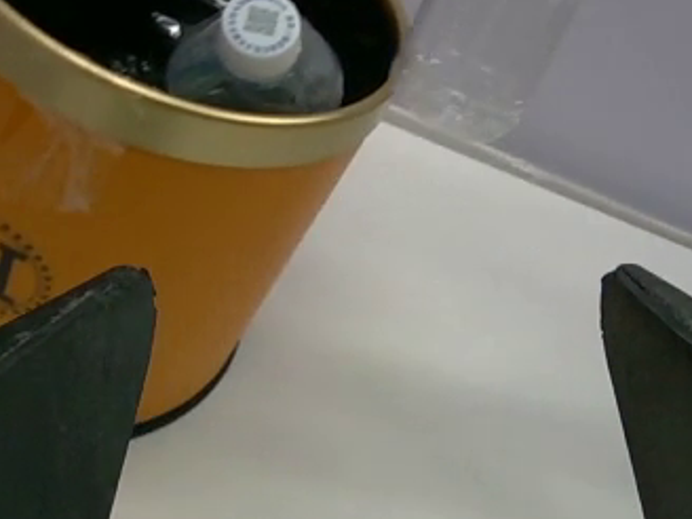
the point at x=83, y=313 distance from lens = 12.5 centimetres
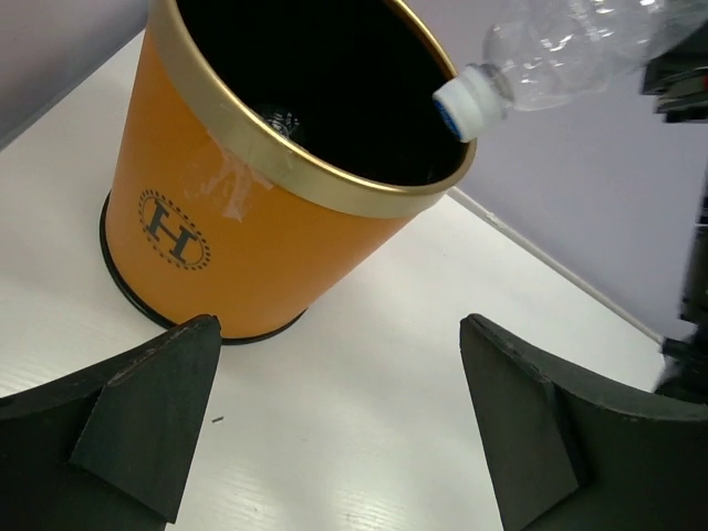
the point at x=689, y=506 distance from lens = 5.3 centimetres
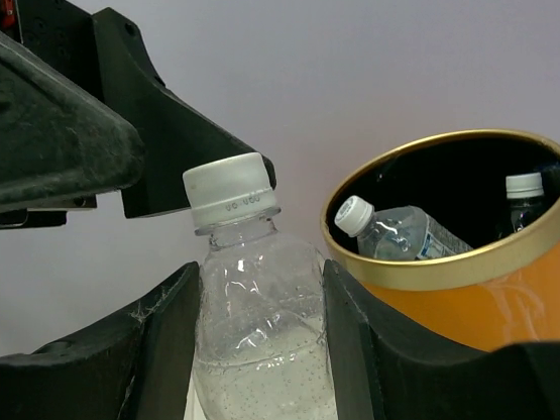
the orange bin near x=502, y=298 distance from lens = 28.7 centimetres
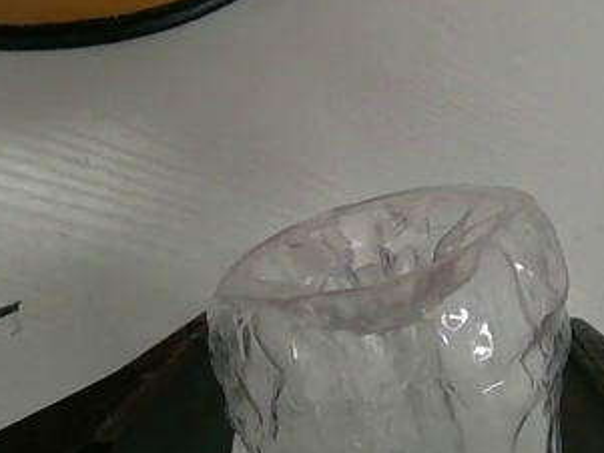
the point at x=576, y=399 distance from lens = 12.2 centimetres
